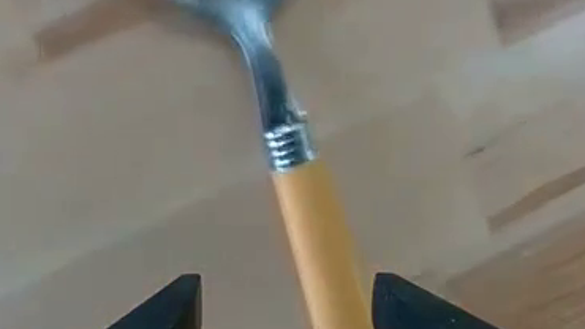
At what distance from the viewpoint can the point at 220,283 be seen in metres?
0.130

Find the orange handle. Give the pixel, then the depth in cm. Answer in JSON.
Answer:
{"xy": [321, 277], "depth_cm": 13.3}

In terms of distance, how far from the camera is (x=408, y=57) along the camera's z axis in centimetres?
14.4

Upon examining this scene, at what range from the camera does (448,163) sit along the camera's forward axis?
0.487 ft

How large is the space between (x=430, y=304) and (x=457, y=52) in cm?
8.2

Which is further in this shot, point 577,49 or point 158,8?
point 577,49

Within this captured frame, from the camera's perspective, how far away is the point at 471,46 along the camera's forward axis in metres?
0.149

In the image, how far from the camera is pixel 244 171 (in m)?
0.131

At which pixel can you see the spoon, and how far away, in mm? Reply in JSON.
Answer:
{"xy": [277, 135], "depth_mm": 130}

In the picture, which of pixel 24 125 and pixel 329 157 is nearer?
pixel 24 125

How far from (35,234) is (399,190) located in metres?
0.095

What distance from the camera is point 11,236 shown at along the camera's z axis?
115mm

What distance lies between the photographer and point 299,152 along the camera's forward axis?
0.131m

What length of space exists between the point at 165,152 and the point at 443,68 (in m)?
0.079

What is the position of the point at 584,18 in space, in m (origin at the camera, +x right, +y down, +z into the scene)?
(0.084, -0.042, 0.160)

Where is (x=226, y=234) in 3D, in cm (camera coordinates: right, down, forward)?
(-1.7, 1.8, 13.0)

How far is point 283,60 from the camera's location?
0.133 meters

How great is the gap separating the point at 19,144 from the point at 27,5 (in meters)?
0.032

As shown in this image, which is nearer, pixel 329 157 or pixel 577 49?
pixel 329 157
